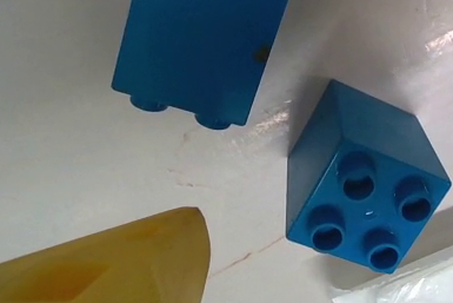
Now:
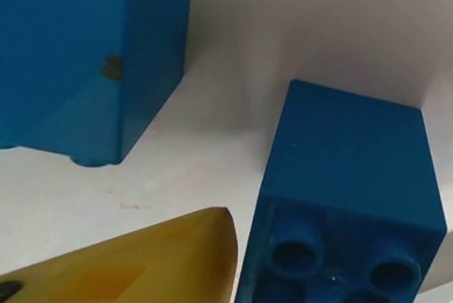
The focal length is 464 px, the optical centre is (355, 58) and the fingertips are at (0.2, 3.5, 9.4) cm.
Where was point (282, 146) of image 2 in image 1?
[349, 115]
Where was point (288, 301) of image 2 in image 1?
[340, 224]
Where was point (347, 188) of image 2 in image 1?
[396, 150]
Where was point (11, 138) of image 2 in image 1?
[162, 100]
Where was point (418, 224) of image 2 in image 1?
[436, 175]
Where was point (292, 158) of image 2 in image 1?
[356, 123]
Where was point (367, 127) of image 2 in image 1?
[391, 120]
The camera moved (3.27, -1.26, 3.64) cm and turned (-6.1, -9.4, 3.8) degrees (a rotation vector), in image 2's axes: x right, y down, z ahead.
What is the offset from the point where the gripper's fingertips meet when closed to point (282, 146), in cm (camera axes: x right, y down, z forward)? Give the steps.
In image 1: (349, 115)
Lens distortion: small
Without the rotation = (349, 115) rotated by (6.1, 9.4, -3.8) degrees = (428, 63)
Shift in x = 428 - 282 = 146 px
Pixels from centre = 428 - 355 = 73 px
Depth = (focal length * move right - pixels from centre * move ahead) / shift = (464 * 3.27 - 73 * 3.64) / 146 = (1517.28 - 265.72) / 146 = 1251.56 / 146 = 8.6 cm
Right of the camera = (x - centre x) * depth / focal length = (282 - 355) * 8.6 / 464 = -1.4 cm
Down from the camera = (y - centre y) * depth / focal length = (146 - 58) * 8.6 / 464 = 1.6 cm
Offset = (right, down, depth) - fingertips = (-1.4, 1.6, 8.6) - (0.2, 3.5, 9.4) = (-1.6, -1.9, -0.8) cm
Between the fingers? no
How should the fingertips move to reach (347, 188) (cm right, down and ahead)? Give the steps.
In image 1: (396, 150)
Lens distortion: small
Without the rotation = (396, 150) rotated by (6.1, 9.4, -3.8) degrees = (478, 96)
Shift in x = 478 - 347 = 131 px
Pixels from centre = 478 - 355 = 123 px
Depth = (focal length * move right - pixels from centre * move ahead) / shift = (464 * 3.27 - 123 * 3.64) / 131 = (1517.28 - 447.72) / 131 = 1069.56 / 131 = 8.2 cm
Right of the camera = (x - centre x) * depth / focal length = (347 - 355) * 8.2 / 464 = -0.1 cm
Down from the camera = (y - centre y) * depth / focal length = (188 - 58) * 8.2 / 464 = 2.3 cm
Offset = (right, down, depth) - fingertips = (-0.1, 2.3, 8.2) - (0.2, 3.5, 9.4) = (-0.3, -1.2, -1.2) cm
Between the fingers? maybe
